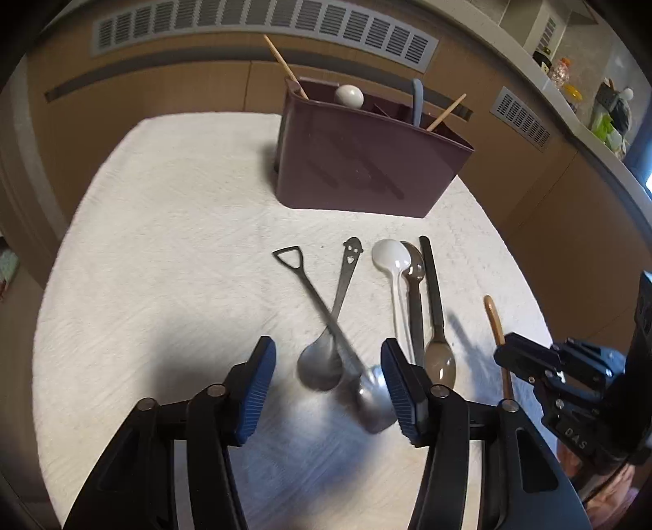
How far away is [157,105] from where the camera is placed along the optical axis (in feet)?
0.904

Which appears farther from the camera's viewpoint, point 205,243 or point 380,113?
point 380,113

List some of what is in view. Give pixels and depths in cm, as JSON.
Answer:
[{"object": "white cloth", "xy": [163, 245], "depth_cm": 16.7}, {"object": "maroon utensil caddy", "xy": [367, 163], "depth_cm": 19.8}, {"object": "white plastic spoon", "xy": [391, 257], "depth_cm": 20.9}]

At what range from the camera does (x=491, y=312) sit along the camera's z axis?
0.160 meters

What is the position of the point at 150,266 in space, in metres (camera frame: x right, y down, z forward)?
(-0.132, -0.007, 0.154)

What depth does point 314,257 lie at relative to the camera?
0.200 m

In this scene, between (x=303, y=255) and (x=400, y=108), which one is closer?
(x=303, y=255)

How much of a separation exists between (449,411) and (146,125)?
1.498 feet

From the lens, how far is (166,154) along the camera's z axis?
0.227 meters

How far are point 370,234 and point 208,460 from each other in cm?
22.0

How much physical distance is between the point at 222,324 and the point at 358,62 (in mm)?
426

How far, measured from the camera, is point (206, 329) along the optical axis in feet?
0.473

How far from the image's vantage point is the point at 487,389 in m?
0.170

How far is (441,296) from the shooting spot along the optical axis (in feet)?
0.704

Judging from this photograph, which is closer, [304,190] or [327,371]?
[327,371]

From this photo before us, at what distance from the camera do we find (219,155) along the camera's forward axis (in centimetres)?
24.8

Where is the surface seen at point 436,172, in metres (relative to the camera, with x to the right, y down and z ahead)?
(0.109, -0.103, 0.218)

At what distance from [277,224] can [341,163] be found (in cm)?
7.5
